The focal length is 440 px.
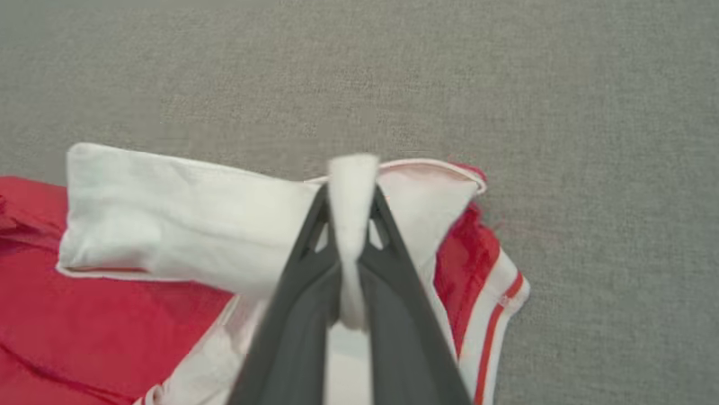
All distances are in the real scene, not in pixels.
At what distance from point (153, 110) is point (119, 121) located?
24 millimetres

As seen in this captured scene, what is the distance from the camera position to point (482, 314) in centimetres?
18.8

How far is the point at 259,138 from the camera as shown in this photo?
0.249 meters

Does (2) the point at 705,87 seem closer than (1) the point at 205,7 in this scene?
Yes

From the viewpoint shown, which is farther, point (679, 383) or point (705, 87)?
point (705, 87)

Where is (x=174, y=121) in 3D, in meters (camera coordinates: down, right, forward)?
(-0.050, -0.115, 0.266)

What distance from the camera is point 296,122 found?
0.249 metres

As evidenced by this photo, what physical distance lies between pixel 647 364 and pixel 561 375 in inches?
1.26

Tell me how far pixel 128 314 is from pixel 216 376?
7.2cm

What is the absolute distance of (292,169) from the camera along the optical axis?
236mm

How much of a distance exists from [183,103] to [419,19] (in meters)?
0.156

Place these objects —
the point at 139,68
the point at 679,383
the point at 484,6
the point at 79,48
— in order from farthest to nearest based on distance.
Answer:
1. the point at 79,48
2. the point at 139,68
3. the point at 484,6
4. the point at 679,383

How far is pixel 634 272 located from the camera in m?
0.192

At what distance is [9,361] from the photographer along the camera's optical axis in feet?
0.719

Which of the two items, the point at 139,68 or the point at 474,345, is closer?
the point at 474,345

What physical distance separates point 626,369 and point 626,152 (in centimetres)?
9.4

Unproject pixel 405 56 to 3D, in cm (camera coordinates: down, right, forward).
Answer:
(-8.5, 2.7, 25.4)

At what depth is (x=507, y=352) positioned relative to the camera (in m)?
0.190

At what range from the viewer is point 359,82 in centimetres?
25.2

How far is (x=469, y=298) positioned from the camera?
18.9 cm

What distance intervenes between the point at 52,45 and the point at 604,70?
1.283 feet

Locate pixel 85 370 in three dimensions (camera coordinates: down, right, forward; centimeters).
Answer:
(8.2, -13.3, 21.3)

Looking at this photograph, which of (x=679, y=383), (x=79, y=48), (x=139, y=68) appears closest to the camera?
(x=679, y=383)
